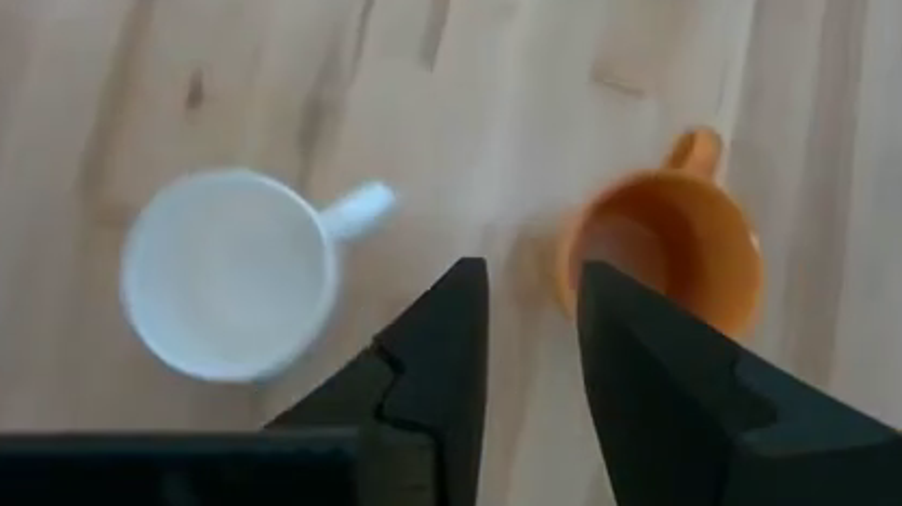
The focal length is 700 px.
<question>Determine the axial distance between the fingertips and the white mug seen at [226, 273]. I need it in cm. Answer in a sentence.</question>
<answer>Moving straight along its axis, the tool tip reaches the level of the white mug seen at [226, 273] after 18.2 centimetres.</answer>
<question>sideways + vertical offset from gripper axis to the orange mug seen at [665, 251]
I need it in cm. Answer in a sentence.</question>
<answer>Aligning the claw with the orange mug seen at [665, 251] in gripper coordinates takes 9.3 centimetres right and 11.6 centimetres down.</answer>
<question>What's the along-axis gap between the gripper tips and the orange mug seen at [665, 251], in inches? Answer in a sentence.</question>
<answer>Moving straight along its axis, the tool tip reaches the level of the orange mug seen at [665, 251] after 9.6 inches.</answer>
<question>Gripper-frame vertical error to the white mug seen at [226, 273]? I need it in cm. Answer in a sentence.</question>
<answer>For the arm to point straight at the white mug seen at [226, 273], its up/down shift in the gripper's own frame is 9.7 centimetres down.</answer>
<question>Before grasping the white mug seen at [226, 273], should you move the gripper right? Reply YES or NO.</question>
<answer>NO</answer>
